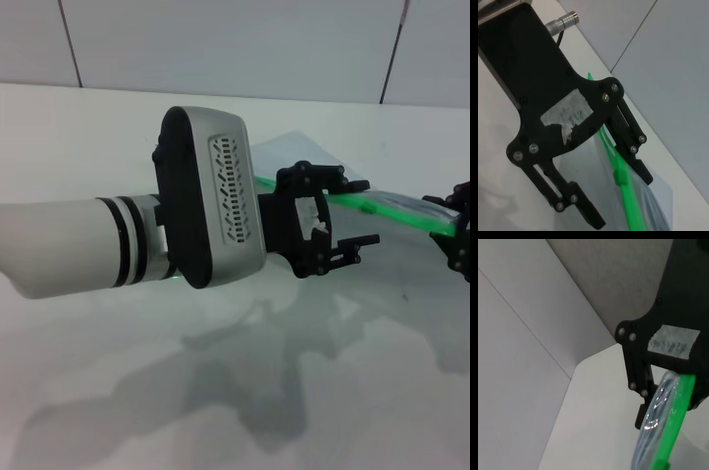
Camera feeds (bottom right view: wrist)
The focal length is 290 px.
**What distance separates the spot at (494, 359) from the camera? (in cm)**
~51.7 cm

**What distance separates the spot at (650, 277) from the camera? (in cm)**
~94.8 cm

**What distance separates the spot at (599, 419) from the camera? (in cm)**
~49.4 cm

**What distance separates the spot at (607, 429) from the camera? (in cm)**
~45.8 cm

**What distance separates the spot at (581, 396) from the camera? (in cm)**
~60.6 cm

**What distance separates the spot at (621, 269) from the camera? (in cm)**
~93.3 cm

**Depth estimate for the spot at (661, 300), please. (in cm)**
~15.6 cm

